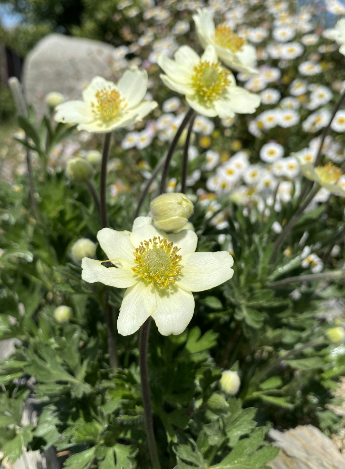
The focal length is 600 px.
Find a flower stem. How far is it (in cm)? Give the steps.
Position in the image: (104, 178)
Opposite edges: (102, 226), (106, 133)
Apparent size = sqrt((106 - 102)^2 + (226 - 133)^2) = 93 px
Physical size: about 5.0 cm
Depth = focal length * physical size / apparent size = 600 * 5.0 / 93 = 32.3 cm
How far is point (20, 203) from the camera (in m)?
0.415
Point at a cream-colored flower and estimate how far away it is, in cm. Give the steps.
Position in the image: (156, 274)
Opposite edges: (81, 263), (230, 277)
Apparent size = sqrt((230 - 81)^2 + (277 - 263)^2) = 150 px
Physical size: about 6.4 cm
Depth = focal length * physical size / apparent size = 600 * 6.4 / 150 = 25.6 cm
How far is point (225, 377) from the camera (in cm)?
31.1
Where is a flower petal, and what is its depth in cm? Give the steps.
Position in the image: (136, 308)
Opposite edges: (122, 335), (147, 284)
Apparent size = sqrt((147 - 122)^2 + (335 - 284)^2) = 57 px
Physical size: about 2.3 cm
Depth = focal length * physical size / apparent size = 600 * 2.3 / 57 = 24.2 cm
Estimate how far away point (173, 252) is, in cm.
26.2
